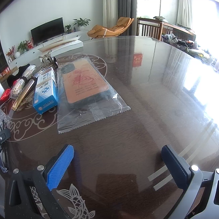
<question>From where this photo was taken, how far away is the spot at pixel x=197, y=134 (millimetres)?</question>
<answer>Roughly 112 millimetres from the viewpoint.</answer>
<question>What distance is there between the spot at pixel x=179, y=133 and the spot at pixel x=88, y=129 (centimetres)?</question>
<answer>I get 12.4 centimetres.</answer>
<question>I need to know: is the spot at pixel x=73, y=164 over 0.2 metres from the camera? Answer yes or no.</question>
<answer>No.</answer>
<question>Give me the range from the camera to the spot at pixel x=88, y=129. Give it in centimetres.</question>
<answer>The camera is 13.2 centimetres from the spot at pixel x=88, y=129.</answer>
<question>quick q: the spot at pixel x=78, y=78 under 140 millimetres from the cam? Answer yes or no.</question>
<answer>No.</answer>
